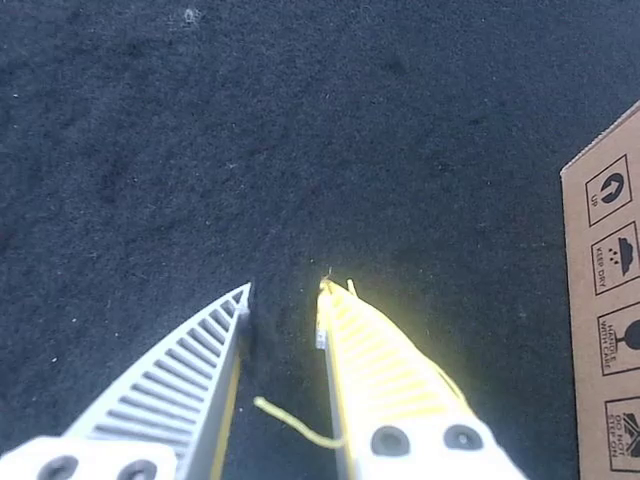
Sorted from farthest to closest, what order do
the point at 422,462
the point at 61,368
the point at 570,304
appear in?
the point at 570,304 > the point at 61,368 > the point at 422,462

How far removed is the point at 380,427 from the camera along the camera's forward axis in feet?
0.25

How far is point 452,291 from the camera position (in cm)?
19.2

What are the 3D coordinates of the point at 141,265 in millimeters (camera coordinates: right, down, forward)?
(-65, 12, 177)

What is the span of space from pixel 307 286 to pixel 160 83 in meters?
0.12

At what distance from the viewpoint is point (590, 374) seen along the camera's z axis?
0.18 metres

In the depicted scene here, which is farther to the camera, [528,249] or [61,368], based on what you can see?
[528,249]

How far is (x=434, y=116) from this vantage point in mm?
233

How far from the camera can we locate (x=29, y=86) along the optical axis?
20.4 centimetres

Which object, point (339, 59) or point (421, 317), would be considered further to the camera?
point (339, 59)

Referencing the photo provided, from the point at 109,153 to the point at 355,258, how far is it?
114mm

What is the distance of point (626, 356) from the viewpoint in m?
0.16

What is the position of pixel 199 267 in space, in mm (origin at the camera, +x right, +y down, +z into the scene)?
(-43, 13, 180)

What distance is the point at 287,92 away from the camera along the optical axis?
0.23 metres

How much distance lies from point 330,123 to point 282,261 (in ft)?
0.25

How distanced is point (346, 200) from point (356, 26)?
11.2 cm

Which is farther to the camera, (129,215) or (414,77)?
(414,77)

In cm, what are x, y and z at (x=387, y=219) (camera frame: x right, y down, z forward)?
(3.5, -0.6, 20.3)

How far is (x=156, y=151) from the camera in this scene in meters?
0.20

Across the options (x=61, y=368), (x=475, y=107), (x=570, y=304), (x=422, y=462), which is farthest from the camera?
(x=475, y=107)

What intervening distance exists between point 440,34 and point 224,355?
0.23 metres

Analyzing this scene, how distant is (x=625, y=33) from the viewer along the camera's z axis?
0.29 m
